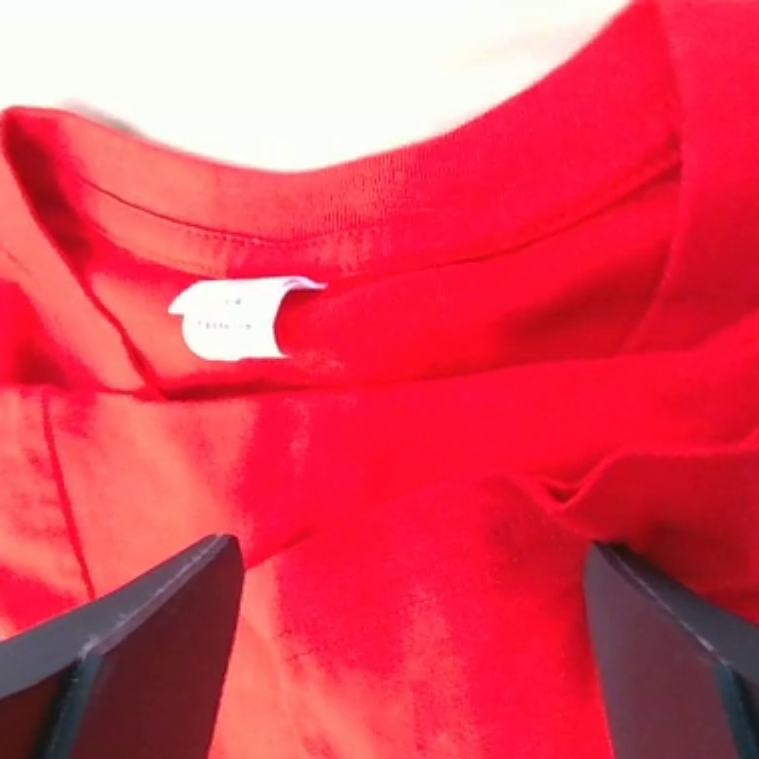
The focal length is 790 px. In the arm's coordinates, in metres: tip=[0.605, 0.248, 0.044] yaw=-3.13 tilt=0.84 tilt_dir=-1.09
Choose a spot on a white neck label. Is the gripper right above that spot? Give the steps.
White neck label: at (241, 317)
Going straight down, the gripper lands at: (408, 550)
Error right in the image ~ -0.036 m
Error up in the image ~ 0.043 m
Image right, in the arm's axes = (cos(yaw), sin(yaw)) = (cos(-3.13), sin(-3.13)) = (-1.000, -0.012)
Image up, in the arm's axes = (-sin(yaw), cos(yaw)) = (0.012, -1.000)
Move = error right * image right + error up * image up = -0.036 * (-1.000, -0.012) + 0.043 * (0.012, -1.000) = (0.037, -0.043) m
Target = tip + move = (0.605, 0.248) + (0.037, -0.043) = (0.642, 0.205) m
Length of the move = sqrt(0.037**2 + (-0.043)**2) = 0.057 m
Lined up (within 0.02 m)? 0.057 >= 0.02, so no
